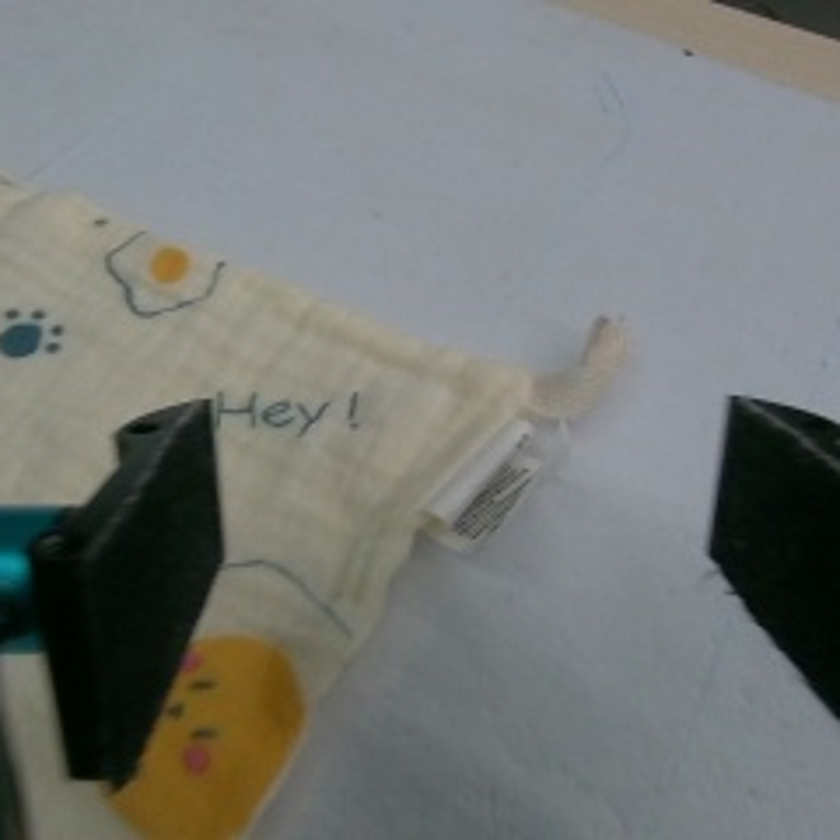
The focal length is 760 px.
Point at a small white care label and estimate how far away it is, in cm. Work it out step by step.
Location: (484, 495)
Edge pixels: (465, 465), (512, 512)
Size in the image = sqrt((512 - 465)^2 + (512 - 465)^2) = 66 px
Actual size ≈ 1.4 cm
Depth = focal length * actual size / size in the image = 760 * 1.4 / 66 = 16.1 cm
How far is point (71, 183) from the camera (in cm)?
20.6
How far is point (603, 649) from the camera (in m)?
0.140
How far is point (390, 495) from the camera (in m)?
0.156
